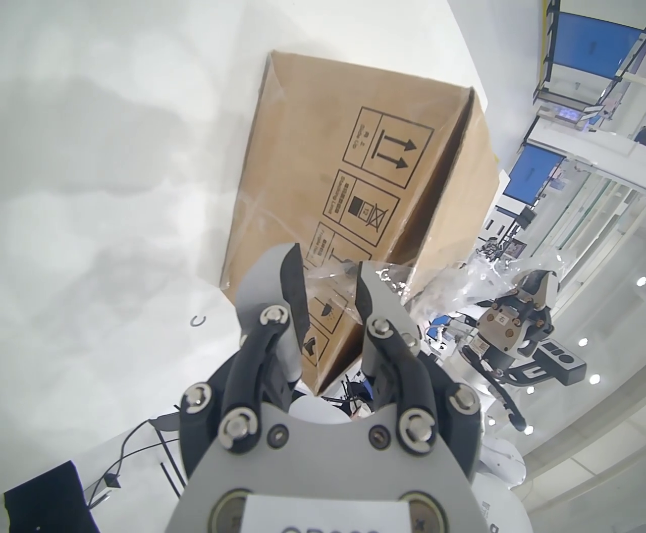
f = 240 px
From the spot at <79, 446>, how far is the spot at <550, 494>? Report lengths in centimetres. 767.5 cm
Measure the spot at <453, 109> to the spot at <544, 157>, straight line. Report lengths in centimetres. 705.7 cm
From the spot at <566, 44>, how far is the spot at <299, 55>? Report lengths in centimetres. 474.4 cm
